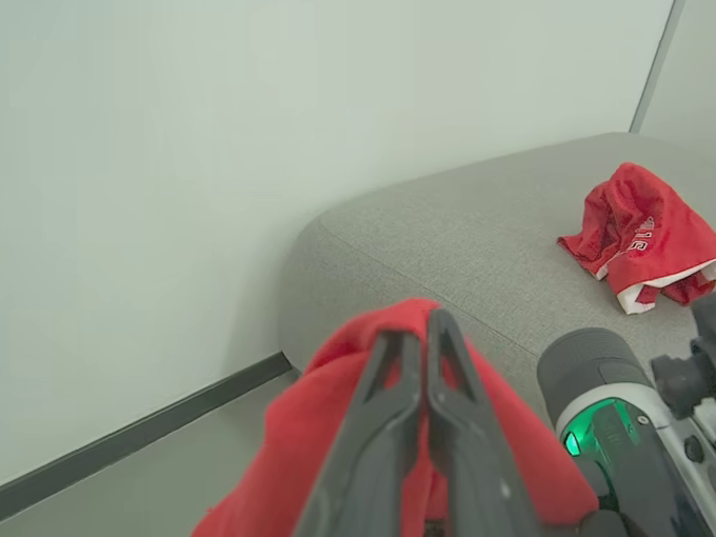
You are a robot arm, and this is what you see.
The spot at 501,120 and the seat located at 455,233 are 0.489m apart.
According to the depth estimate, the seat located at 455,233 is 0.635m from the camera.
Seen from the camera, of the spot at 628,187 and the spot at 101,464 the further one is the spot at 101,464.
